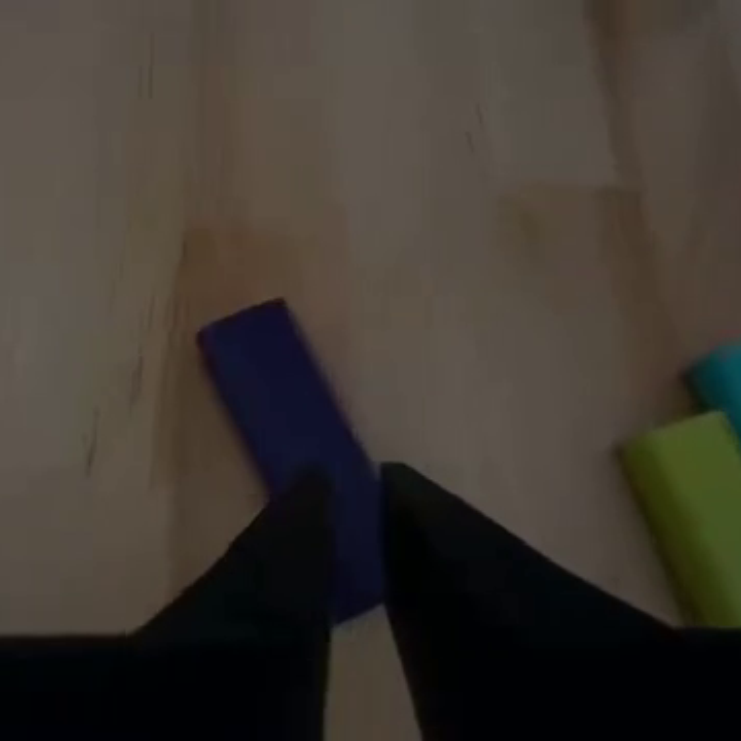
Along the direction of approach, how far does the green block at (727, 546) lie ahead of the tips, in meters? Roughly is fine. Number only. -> 0.03
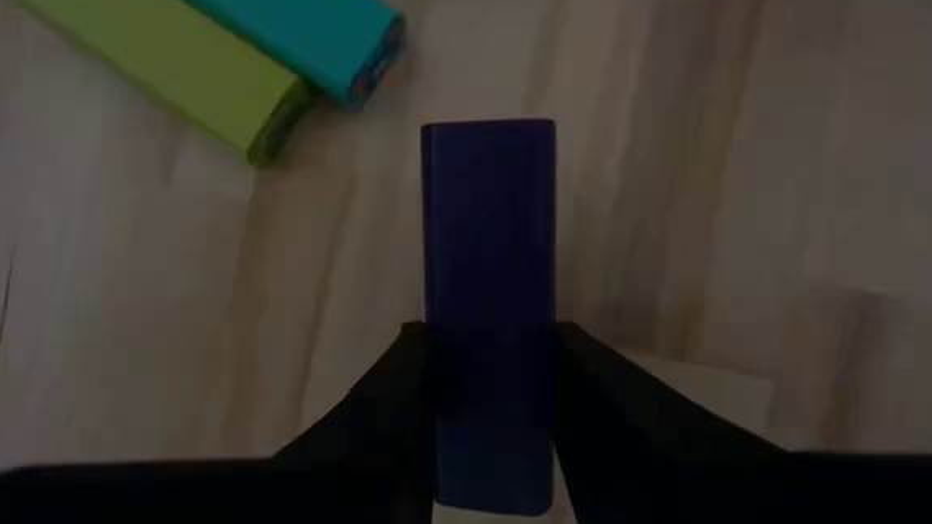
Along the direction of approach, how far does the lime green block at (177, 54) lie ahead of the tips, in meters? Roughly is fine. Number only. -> 0.04
